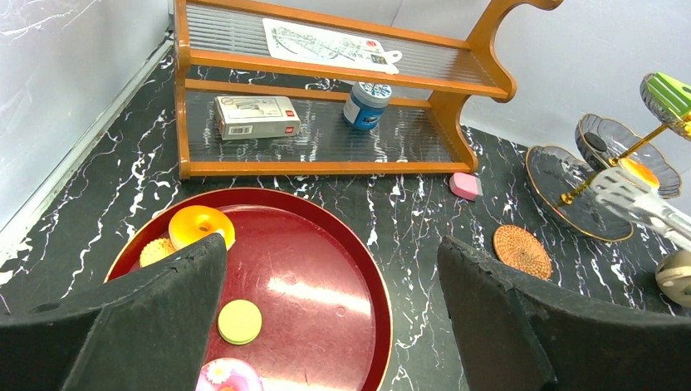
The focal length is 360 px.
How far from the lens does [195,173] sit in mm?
448

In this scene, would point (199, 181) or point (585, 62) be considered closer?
point (199, 181)

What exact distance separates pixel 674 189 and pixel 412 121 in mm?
460

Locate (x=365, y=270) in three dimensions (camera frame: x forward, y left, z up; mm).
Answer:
(458, -25, -95)

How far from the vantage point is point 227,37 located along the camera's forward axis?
0.41 metres

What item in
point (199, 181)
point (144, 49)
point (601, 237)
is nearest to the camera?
point (199, 181)

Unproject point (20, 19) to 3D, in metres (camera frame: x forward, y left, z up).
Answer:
(0.338, 0.315, 0.171)

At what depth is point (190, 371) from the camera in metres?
0.11

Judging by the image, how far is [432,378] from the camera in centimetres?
41.3

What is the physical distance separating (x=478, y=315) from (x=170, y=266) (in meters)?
0.09

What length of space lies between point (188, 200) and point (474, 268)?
37.5cm

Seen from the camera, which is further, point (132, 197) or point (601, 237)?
point (601, 237)

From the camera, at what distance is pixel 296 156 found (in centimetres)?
55.1

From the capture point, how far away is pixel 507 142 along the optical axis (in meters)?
0.80

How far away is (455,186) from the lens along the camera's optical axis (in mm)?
618

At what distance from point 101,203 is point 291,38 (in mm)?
302

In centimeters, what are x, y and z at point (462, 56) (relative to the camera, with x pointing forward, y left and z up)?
(61.4, -19.8, 23.7)

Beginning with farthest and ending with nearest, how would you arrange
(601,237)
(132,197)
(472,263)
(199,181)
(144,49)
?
1. (601,237)
2. (144,49)
3. (199,181)
4. (132,197)
5. (472,263)

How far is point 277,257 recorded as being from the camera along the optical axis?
434 mm

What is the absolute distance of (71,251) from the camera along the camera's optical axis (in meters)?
0.36

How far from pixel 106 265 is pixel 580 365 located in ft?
1.38

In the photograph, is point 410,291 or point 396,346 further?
point 410,291

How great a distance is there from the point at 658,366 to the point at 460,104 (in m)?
0.66
